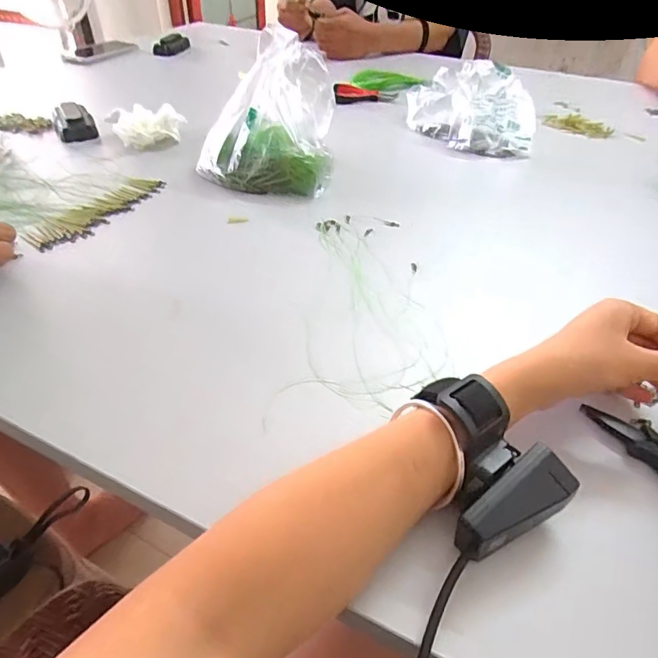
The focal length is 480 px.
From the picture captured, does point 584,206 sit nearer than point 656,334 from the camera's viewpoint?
No

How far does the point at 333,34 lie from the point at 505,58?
0.924 m

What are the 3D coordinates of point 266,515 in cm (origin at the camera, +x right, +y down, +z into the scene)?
(-2.8, 8.3, 21.4)

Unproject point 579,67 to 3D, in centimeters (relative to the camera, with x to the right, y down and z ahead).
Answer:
(83.2, -87.0, 161.0)

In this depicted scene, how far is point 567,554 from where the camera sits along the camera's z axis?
272mm

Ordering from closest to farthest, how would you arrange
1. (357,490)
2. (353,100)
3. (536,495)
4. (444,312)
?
(357,490), (536,495), (444,312), (353,100)

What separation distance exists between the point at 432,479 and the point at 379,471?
3.3 centimetres

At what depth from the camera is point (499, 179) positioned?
655 millimetres

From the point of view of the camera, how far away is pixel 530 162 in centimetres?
68.2

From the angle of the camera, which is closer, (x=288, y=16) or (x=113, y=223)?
(x=113, y=223)

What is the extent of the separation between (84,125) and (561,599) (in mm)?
779

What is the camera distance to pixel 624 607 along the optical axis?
0.254m

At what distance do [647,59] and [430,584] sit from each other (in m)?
1.135

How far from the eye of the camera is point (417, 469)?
248mm

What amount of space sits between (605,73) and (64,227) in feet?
5.748

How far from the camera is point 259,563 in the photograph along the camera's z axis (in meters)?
0.208

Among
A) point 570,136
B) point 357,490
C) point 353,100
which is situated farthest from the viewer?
point 353,100

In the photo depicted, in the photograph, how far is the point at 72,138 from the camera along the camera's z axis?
0.690 meters

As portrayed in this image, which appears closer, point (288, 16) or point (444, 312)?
point (444, 312)

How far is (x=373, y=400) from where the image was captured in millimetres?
349

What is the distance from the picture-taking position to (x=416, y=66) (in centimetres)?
98.9

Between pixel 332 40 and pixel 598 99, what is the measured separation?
0.544 meters

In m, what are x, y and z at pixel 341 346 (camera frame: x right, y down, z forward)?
(0.010, 0.013, 0.381)
